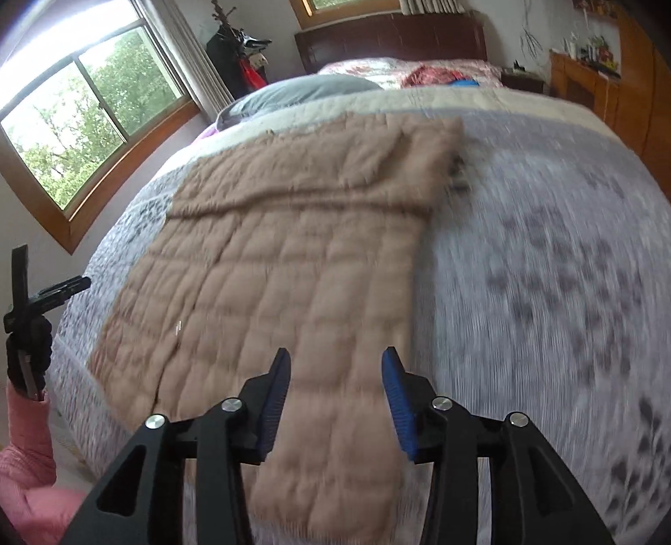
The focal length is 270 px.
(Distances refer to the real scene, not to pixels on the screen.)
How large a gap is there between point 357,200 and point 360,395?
0.686ft

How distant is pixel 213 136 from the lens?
0.825 m

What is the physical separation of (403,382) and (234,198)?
376mm

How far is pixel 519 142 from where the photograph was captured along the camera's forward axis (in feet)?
1.031

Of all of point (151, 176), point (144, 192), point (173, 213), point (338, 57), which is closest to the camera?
point (173, 213)

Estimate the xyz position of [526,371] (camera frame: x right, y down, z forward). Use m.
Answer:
(0.153, 0.077, 0.161)

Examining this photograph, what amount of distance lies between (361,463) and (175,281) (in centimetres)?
32.7

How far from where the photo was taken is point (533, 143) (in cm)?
30.5

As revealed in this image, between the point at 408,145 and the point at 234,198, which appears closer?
the point at 408,145

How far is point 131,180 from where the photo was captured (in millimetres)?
1273

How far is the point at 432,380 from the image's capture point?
186 mm

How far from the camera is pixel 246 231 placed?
1.100ft

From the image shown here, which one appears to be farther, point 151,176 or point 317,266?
point 151,176

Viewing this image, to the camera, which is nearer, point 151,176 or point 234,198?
point 234,198

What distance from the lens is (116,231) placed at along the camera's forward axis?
2.139 ft

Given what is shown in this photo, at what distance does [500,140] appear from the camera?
1.073 ft

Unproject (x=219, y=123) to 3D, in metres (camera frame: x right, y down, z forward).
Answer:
(-0.534, -0.700, 1.017)

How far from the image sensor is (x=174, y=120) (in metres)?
1.488

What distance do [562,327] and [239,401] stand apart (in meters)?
0.247

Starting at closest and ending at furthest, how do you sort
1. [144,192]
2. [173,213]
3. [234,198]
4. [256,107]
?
1. [234,198]
2. [173,213]
3. [144,192]
4. [256,107]

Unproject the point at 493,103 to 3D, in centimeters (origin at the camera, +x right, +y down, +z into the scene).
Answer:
(33.9, -37.3, 41.6)

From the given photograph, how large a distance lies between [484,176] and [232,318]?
0.346m

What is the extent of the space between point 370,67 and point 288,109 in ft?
5.497
